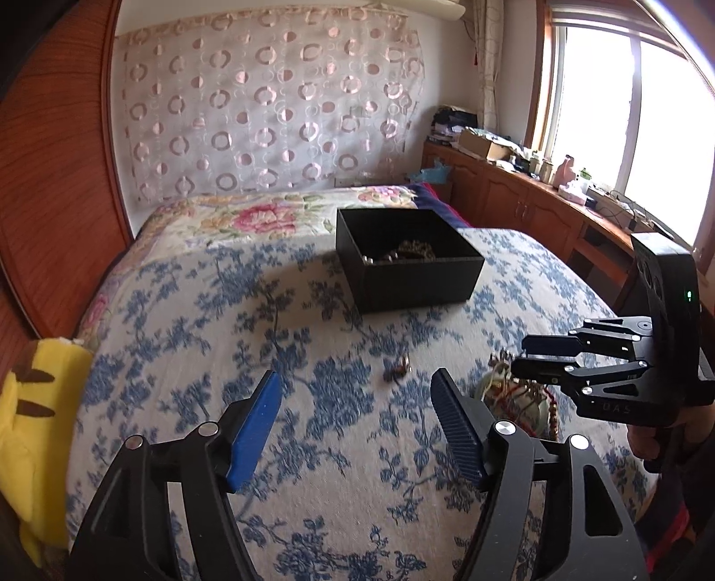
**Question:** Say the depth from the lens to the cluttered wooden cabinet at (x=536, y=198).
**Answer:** 1185 mm.

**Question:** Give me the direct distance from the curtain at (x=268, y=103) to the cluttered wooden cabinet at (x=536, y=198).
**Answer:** 1809 mm.

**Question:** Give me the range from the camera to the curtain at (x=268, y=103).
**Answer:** 1461 mm.

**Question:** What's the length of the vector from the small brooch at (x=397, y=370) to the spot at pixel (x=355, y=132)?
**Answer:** 2082 mm.

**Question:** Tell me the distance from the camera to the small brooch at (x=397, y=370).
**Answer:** 214 mm.

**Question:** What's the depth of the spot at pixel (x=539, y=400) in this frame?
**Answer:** 178 mm.

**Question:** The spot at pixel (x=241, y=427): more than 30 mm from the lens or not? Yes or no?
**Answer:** Yes.

